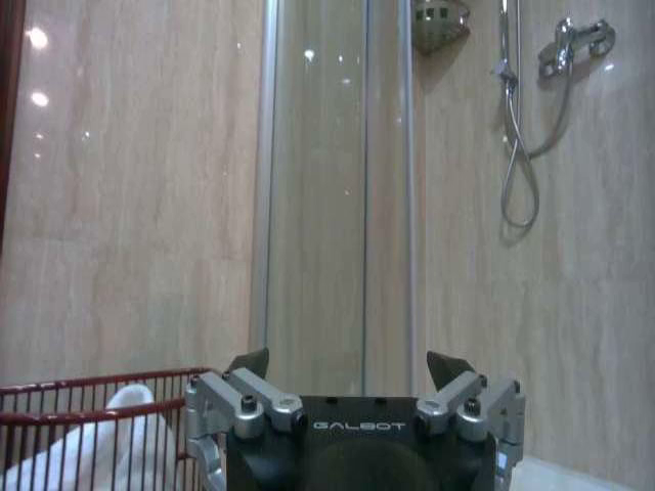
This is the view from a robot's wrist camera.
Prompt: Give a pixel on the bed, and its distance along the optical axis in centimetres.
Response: bed not visible

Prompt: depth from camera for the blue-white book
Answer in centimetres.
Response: not visible

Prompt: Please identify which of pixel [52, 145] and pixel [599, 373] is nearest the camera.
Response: pixel [52, 145]

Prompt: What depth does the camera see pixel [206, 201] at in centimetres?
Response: about 82.8 cm

